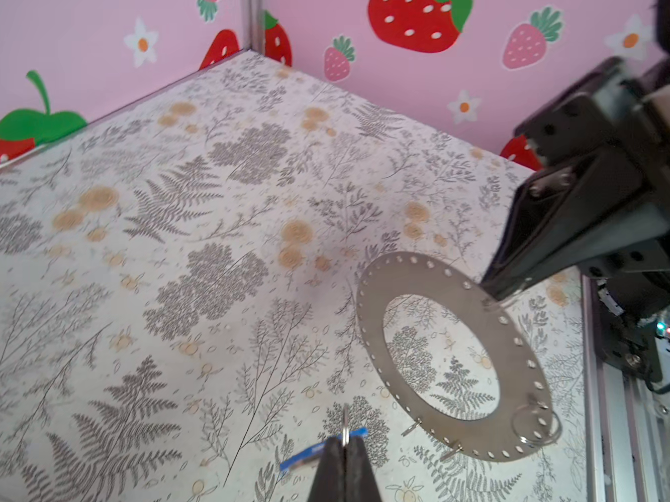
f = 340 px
Input: Depth comparison between the spot at (509, 445) and the spot at (233, 157): which is farther? Answer in a sentence.
Output: Looking at the spot at (509, 445) and the spot at (233, 157), the one further back is the spot at (233, 157).
Input: Depth comparison between the spot at (211, 350) and the spot at (356, 185): which is farther? Answer in a sentence.
Output: Looking at the spot at (211, 350) and the spot at (356, 185), the one further back is the spot at (356, 185).
Input: Depth comparison between the spot at (203, 133) and the spot at (421, 131): which is farther? Answer in a sentence.
Output: Looking at the spot at (203, 133) and the spot at (421, 131), the one further back is the spot at (421, 131).
